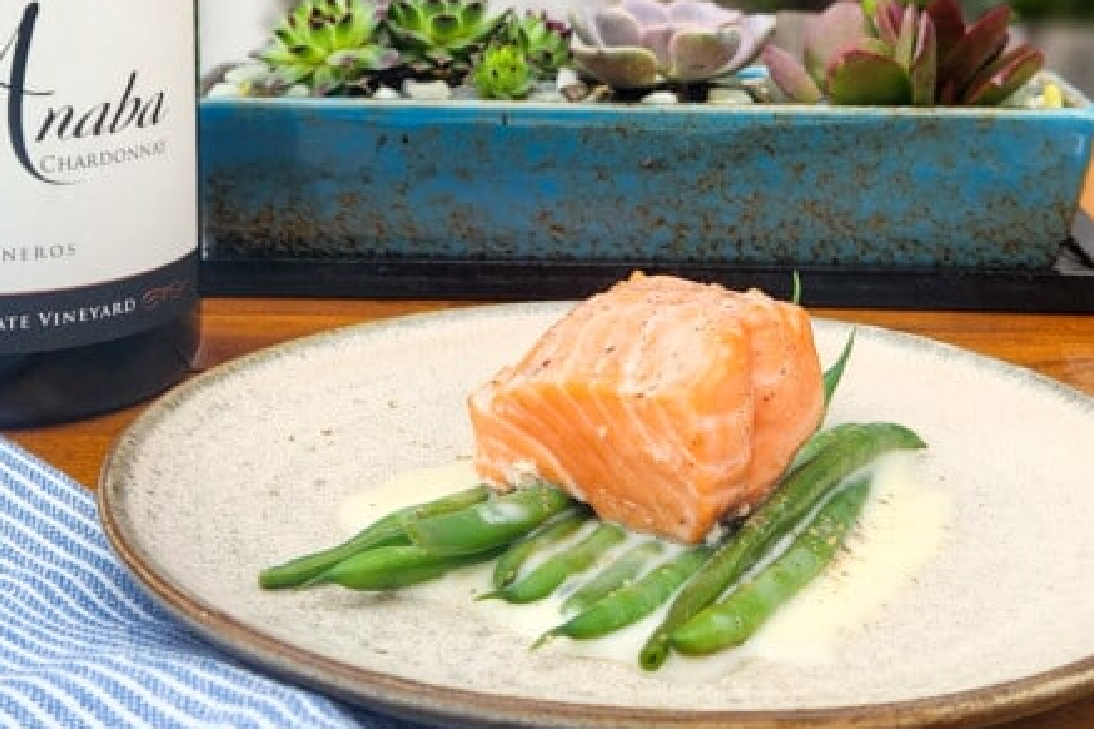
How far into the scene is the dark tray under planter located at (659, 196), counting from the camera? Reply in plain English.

Looks like 70.5 cm.

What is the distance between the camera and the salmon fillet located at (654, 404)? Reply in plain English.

Roughly 49.3 cm.

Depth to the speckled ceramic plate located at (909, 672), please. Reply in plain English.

It's about 46.3 cm away.

